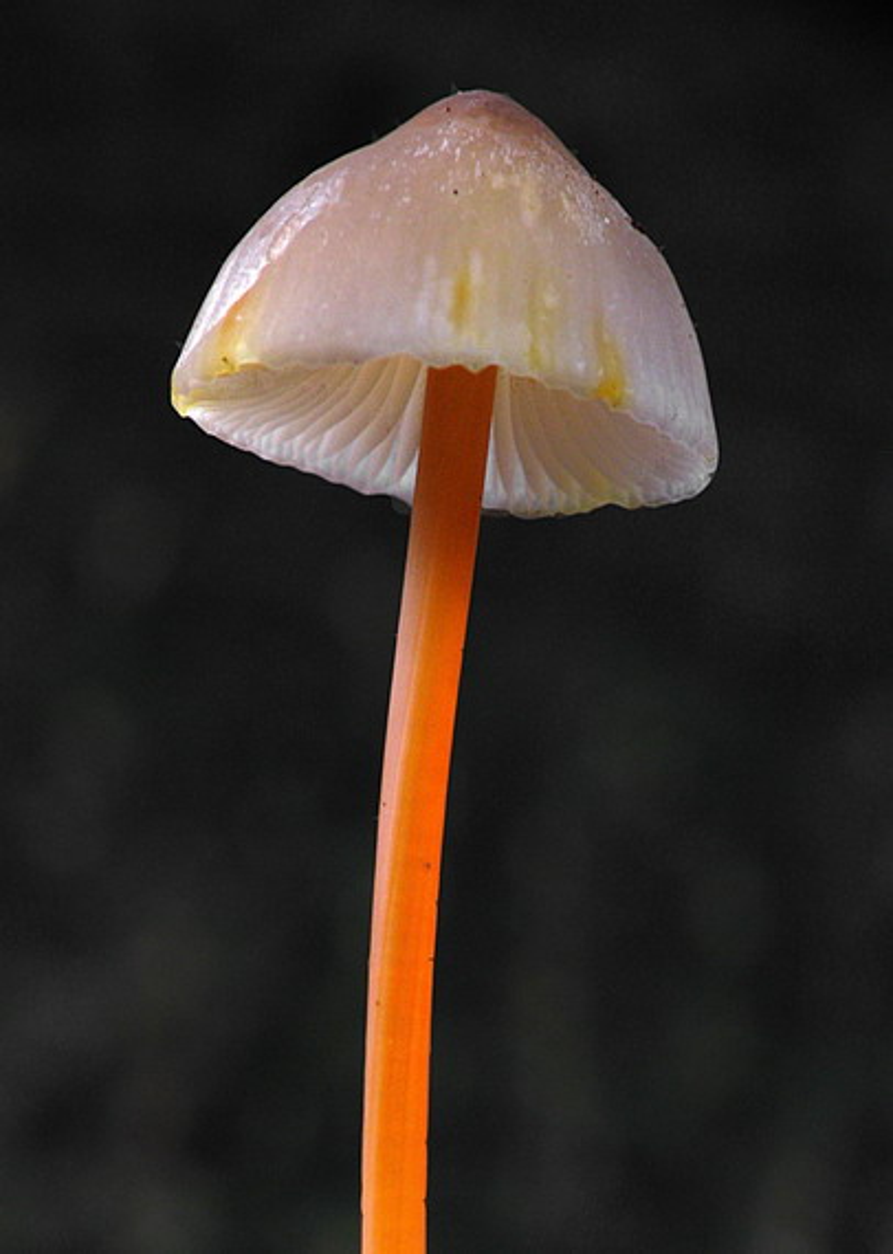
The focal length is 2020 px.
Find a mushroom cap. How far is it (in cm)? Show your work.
Pixel: (469, 302)
Endpoints: (214, 284), (702, 364)
Size in pixels = √((702 - 214)² + (364 - 284)²) = 495 px
Physical size ≈ 1.8 cm
Depth = focal length · physical size / size in pixels = 2020 · 1.8 / 495 = 7.3 cm
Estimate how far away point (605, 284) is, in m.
0.07
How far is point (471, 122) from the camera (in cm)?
7.5
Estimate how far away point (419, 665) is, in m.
0.08
